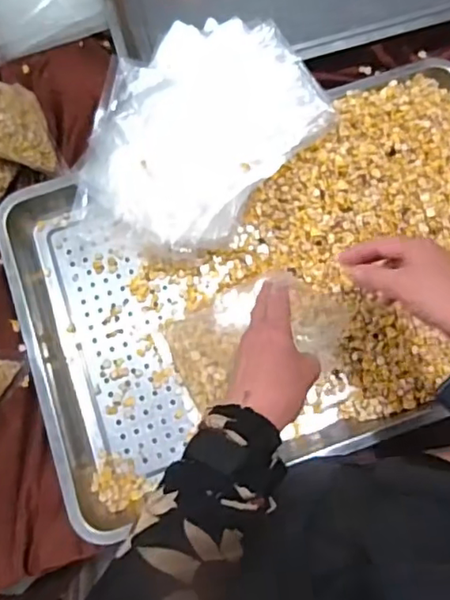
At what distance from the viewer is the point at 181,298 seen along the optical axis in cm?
68.2

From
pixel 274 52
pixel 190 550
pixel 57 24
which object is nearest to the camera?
pixel 190 550

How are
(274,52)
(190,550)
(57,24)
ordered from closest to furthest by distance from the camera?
(190,550)
(274,52)
(57,24)

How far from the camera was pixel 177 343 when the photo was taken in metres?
0.643

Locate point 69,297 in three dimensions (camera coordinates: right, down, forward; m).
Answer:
(-0.185, -0.005, 0.679)

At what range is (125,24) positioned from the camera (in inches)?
27.88

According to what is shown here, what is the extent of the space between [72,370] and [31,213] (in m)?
0.195

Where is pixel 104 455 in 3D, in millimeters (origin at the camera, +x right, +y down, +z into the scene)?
(-134, 170, 655)

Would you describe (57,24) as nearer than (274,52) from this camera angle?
No

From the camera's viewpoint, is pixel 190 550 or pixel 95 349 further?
pixel 95 349

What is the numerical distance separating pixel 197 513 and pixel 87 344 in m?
0.351

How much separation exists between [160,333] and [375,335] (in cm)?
24.5

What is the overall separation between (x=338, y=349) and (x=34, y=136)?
438mm

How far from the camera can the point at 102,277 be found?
0.684 metres

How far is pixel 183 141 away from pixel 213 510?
41.7 cm

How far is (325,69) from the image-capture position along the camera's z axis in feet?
2.309

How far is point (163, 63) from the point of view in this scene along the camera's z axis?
0.648m

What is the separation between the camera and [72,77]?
71.1cm

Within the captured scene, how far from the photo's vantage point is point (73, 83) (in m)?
0.710

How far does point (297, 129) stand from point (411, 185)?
0.149m

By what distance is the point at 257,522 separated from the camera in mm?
382

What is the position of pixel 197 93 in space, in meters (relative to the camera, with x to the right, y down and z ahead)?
(-0.033, -0.244, 0.644)
